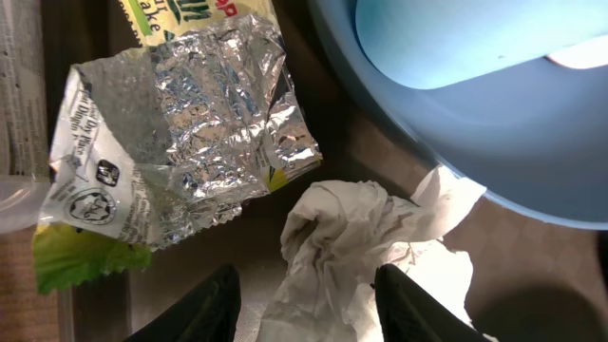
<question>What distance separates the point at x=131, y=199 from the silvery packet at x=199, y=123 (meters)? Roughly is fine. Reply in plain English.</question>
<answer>As the crow flies, the point at x=131, y=199 to the silvery packet at x=199, y=123 is 0.05 m.</answer>
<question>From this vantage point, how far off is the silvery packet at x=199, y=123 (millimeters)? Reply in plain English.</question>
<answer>From the viewpoint of this photo, the silvery packet at x=199, y=123 is 113 mm away.</answer>
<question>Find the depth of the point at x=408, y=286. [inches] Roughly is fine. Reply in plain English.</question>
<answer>The distance from the camera to the point at x=408, y=286 is 3 in.</answer>
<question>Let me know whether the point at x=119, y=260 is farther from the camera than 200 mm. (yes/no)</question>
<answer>no</answer>
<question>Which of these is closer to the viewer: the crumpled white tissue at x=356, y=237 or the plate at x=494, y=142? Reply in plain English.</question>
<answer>Comparing how far the crumpled white tissue at x=356, y=237 and the plate at x=494, y=142 are from the camera, the nearer is the crumpled white tissue.</answer>
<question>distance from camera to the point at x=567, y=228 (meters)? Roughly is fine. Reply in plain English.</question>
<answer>The distance from the camera to the point at x=567, y=228 is 0.15 m.</answer>
